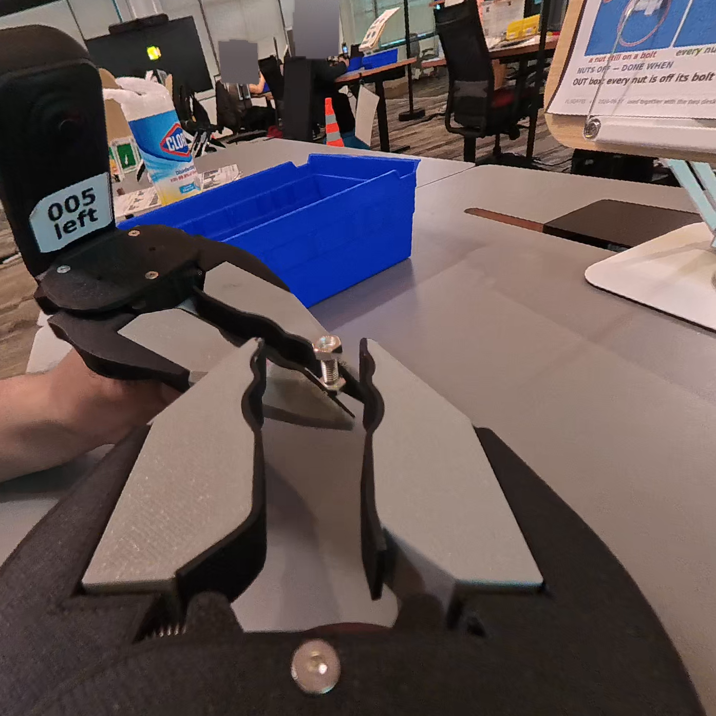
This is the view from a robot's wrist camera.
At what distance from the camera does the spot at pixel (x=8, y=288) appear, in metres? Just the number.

3.190

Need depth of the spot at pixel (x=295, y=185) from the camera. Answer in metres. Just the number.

0.579

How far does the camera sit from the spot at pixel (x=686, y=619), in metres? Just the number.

0.176

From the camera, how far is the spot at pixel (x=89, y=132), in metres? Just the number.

0.160

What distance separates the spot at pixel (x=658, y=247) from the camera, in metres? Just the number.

0.423

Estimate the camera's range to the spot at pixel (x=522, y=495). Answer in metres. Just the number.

0.080

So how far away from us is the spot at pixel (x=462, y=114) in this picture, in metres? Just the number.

2.837

